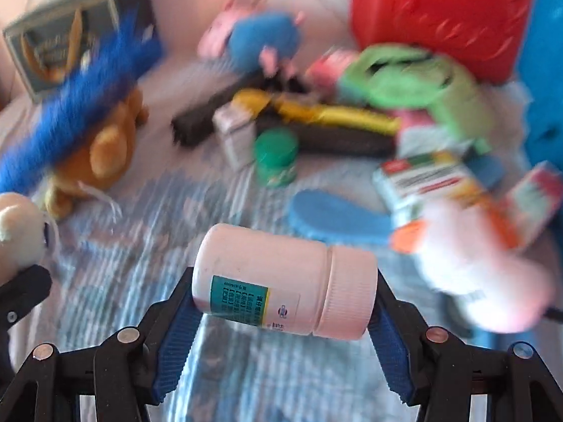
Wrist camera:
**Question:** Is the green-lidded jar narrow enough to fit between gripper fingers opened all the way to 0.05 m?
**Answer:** yes

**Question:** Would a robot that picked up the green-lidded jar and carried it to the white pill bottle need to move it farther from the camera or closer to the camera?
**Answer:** closer

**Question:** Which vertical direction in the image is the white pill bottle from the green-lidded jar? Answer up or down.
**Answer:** down

